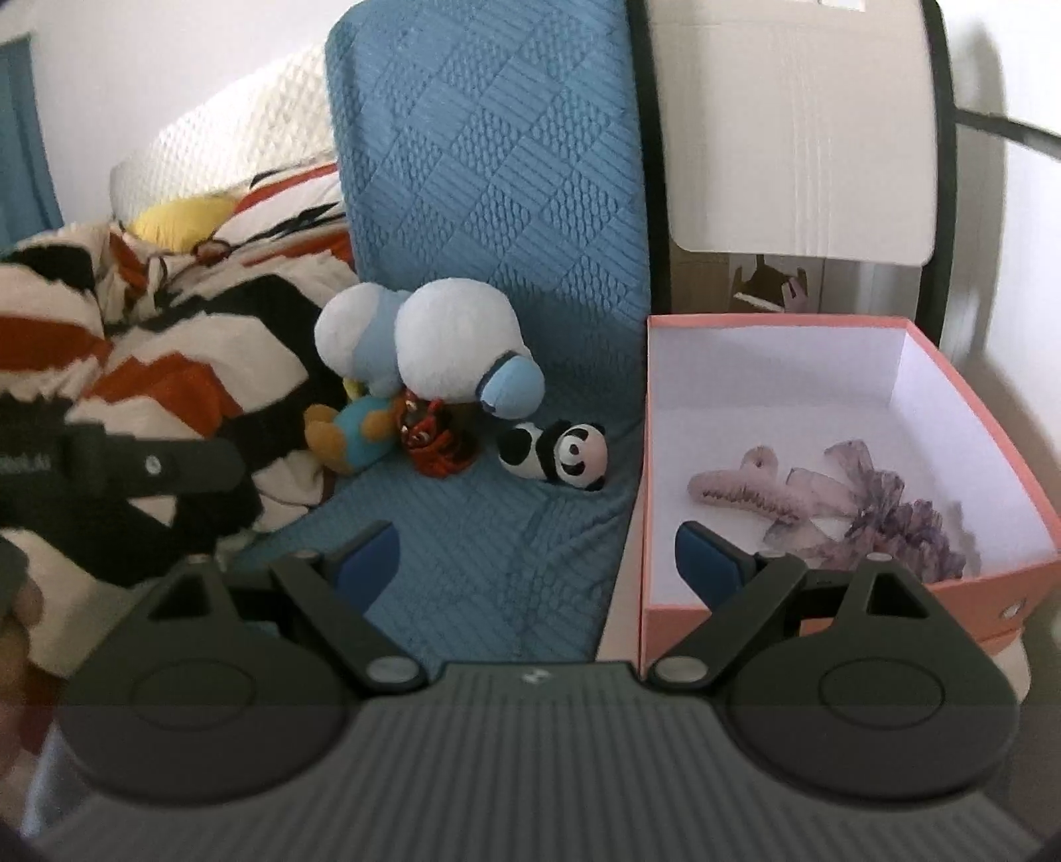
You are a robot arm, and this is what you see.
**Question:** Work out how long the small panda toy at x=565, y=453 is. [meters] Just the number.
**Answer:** 0.102

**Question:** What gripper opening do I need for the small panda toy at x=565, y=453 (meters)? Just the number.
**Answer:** 0.057

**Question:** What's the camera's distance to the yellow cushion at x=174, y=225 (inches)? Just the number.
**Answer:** 44.1

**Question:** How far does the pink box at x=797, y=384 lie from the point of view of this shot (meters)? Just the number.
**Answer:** 0.485

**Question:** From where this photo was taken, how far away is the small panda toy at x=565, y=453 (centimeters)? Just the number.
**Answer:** 43.8

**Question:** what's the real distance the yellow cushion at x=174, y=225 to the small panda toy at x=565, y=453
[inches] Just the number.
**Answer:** 57.8

